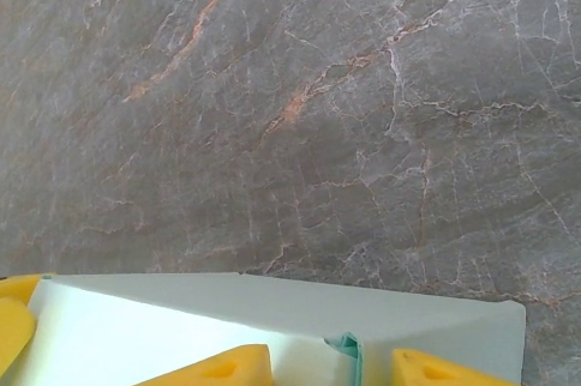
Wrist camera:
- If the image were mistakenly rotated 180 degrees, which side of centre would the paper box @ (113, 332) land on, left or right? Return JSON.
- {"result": "right"}
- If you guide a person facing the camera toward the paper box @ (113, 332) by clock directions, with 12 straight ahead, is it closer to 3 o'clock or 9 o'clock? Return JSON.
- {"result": "3 o'clock"}
